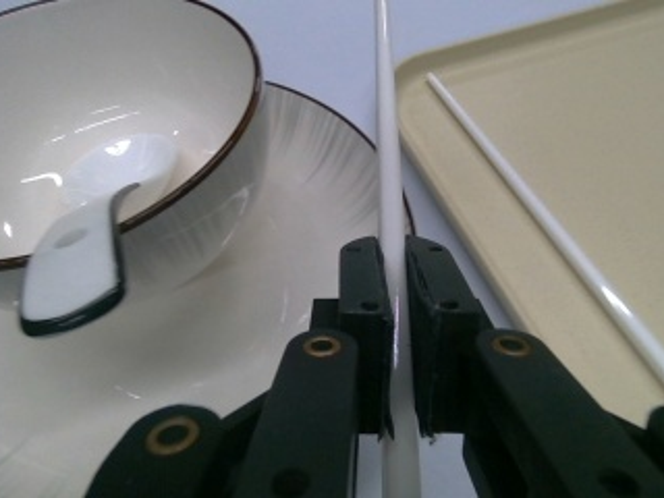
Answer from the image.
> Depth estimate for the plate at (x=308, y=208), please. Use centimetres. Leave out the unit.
18.3
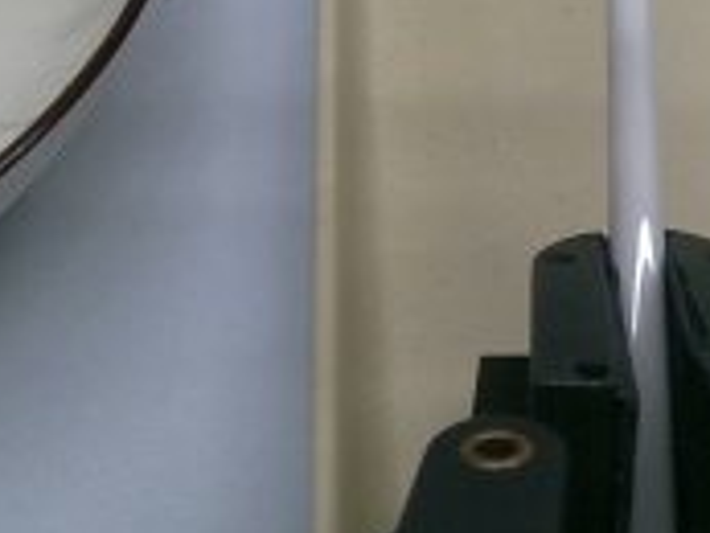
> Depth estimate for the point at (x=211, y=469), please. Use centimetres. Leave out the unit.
11.8
